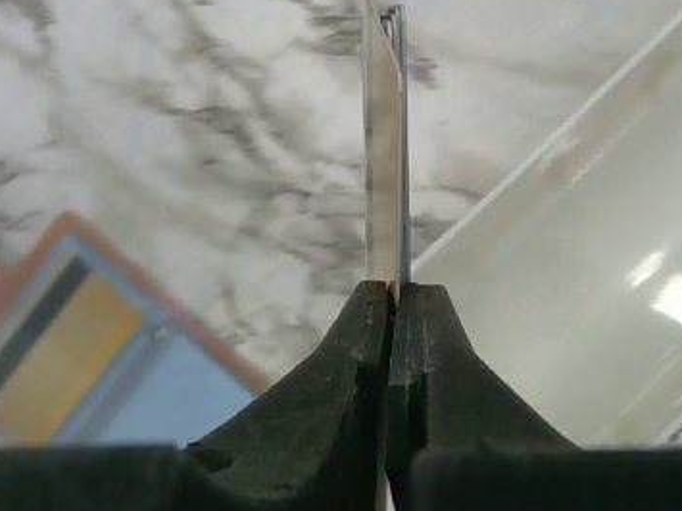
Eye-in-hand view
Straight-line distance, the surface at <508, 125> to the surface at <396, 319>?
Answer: about 10.2 inches
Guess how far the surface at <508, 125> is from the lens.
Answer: about 14.5 inches
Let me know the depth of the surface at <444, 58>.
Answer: about 14.9 inches
